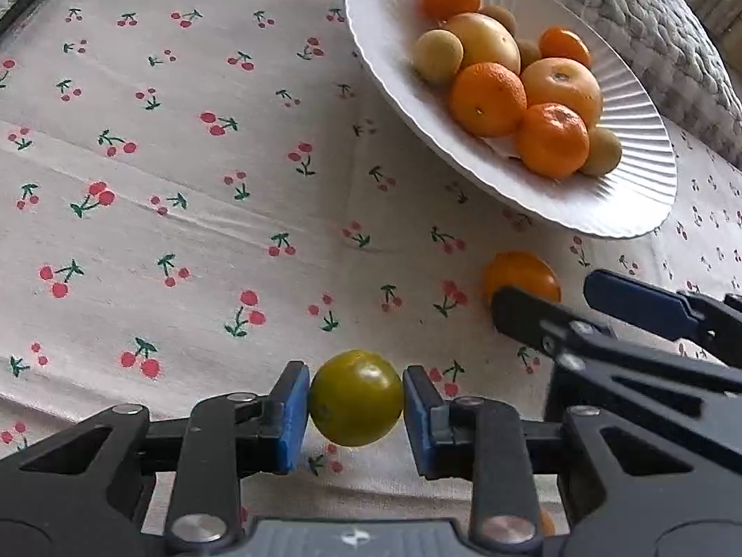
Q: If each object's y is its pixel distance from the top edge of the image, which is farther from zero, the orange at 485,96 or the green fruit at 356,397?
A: the green fruit
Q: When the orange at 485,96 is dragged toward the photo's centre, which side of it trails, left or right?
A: right
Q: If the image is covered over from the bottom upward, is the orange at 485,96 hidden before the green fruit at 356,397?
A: no
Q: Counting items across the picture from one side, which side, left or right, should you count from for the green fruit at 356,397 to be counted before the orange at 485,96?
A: left
